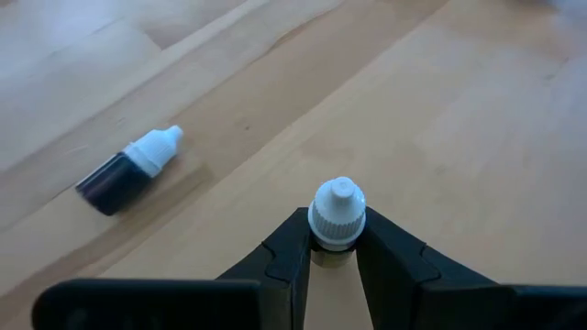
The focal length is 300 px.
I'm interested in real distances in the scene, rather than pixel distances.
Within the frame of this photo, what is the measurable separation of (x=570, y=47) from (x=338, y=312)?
19.9cm

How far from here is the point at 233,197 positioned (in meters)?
0.135

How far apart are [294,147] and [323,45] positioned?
72mm

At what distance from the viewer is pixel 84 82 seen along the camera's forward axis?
16.8cm

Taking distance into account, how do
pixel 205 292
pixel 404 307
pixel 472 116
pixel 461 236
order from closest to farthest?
1. pixel 205 292
2. pixel 404 307
3. pixel 461 236
4. pixel 472 116

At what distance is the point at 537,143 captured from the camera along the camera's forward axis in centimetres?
14.4

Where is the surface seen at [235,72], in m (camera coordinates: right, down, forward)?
(-0.035, -0.054, 0.169)

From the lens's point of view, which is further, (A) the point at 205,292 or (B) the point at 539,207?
(B) the point at 539,207

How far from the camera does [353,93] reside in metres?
0.160

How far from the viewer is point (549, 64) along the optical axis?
6.56 inches

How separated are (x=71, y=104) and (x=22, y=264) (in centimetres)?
8.5

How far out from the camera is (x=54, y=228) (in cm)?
13.1

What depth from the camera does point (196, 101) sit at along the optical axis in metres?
0.160

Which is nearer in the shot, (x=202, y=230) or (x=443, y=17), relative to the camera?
(x=202, y=230)

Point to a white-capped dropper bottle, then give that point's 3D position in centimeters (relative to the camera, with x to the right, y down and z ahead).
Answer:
(337, 213), at (1.2, 1.3, 8.8)

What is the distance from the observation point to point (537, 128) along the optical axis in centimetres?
14.8

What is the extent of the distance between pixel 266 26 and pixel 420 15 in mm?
98

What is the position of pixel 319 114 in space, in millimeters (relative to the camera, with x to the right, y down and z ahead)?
(12, -28, 155)
